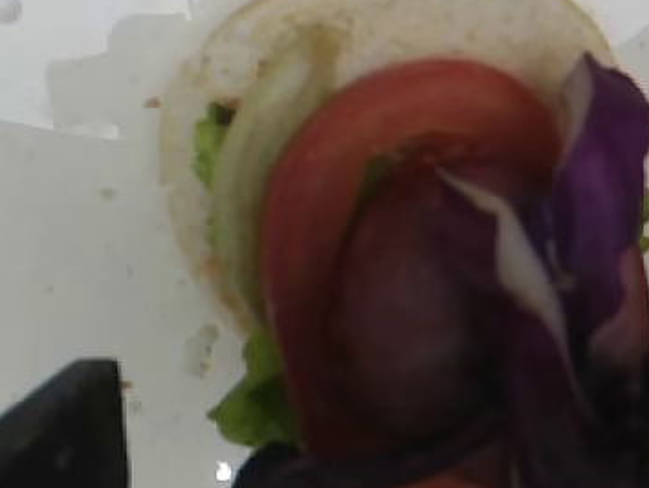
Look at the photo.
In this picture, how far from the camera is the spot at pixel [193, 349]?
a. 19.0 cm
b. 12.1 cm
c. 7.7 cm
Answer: a.
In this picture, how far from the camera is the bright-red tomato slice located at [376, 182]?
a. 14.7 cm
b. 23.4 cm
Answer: a.
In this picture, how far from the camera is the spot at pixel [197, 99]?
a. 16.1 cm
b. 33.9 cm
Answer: a.
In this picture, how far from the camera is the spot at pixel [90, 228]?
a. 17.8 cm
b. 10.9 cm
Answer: a.
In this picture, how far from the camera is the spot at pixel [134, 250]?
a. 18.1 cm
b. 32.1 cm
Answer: a.
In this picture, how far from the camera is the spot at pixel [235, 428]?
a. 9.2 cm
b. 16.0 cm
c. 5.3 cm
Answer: b.
